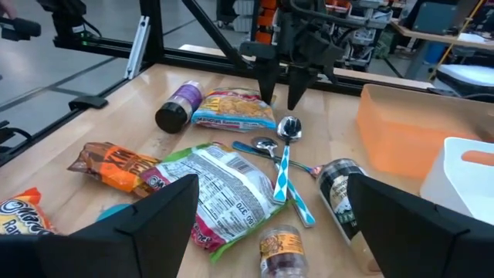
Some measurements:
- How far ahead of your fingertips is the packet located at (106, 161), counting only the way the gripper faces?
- roughly 171 mm
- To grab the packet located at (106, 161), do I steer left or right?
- left
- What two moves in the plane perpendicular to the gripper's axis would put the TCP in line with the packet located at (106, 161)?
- 179 mm left, then 72 mm down
